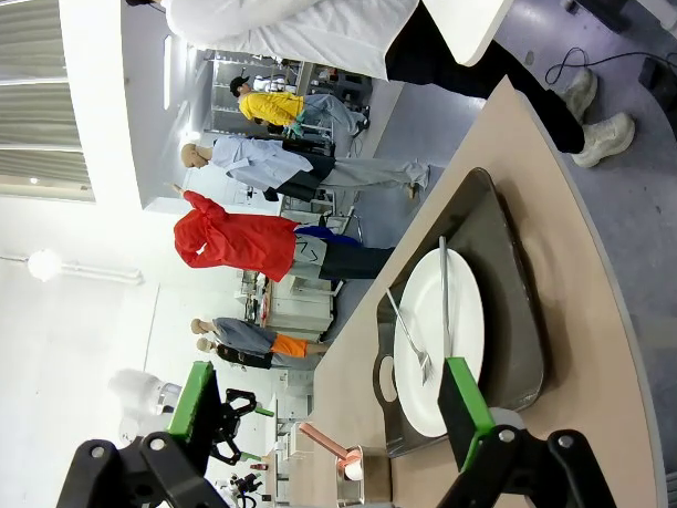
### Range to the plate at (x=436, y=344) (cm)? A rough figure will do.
54 centimeters or so.

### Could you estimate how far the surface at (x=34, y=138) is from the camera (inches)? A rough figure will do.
It's 143 inches away.

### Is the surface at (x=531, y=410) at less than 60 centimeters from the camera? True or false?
true

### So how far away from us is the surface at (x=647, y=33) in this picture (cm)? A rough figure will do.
Maybe 90 centimeters.

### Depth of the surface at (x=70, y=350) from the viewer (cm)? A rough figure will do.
Depth: 435 centimeters.

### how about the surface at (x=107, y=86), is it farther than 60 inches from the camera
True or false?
true

